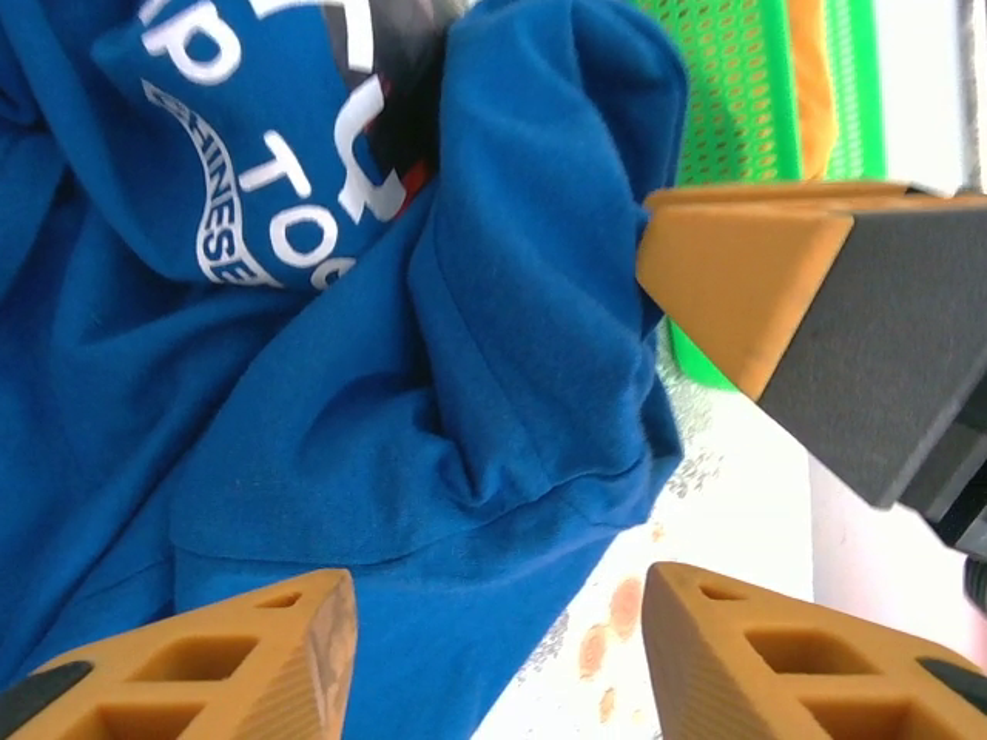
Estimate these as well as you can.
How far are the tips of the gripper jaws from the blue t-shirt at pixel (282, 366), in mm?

Estimated at 63 mm.

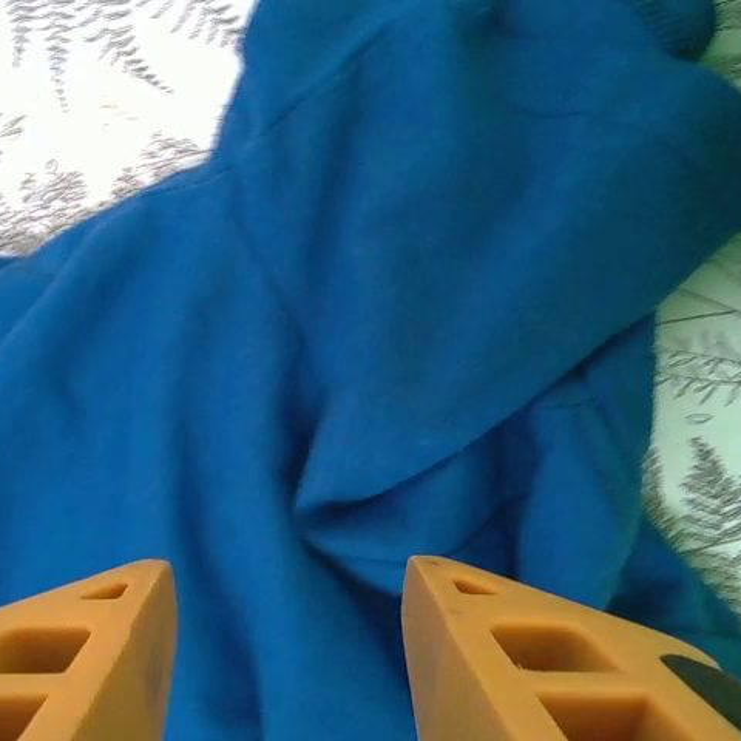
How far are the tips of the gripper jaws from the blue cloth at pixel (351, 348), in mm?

Estimated at 74 mm.

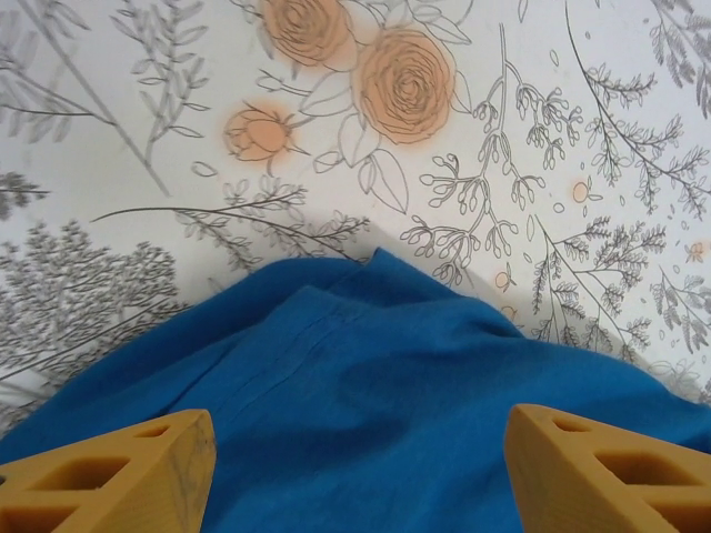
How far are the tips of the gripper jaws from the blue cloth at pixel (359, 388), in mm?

Estimated at 49 mm.

